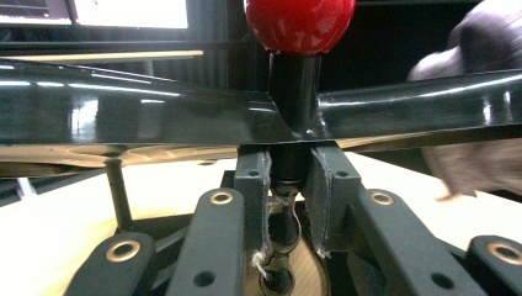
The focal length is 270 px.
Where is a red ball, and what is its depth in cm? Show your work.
Position in the image: (299, 27)
Opposite edges: (251, 27), (346, 27)
Span in pixels = 346 − 251 = 95 px
Actual span ≈ 3.0 cm
Depth = focal length × actual span / span in pixels = 270 × 3.0 / 95 = 8.5 cm
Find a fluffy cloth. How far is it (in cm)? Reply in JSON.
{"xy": [477, 40], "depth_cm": 15.6}
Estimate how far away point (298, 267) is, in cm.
29.4
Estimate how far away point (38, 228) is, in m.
0.339
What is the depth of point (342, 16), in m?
0.080
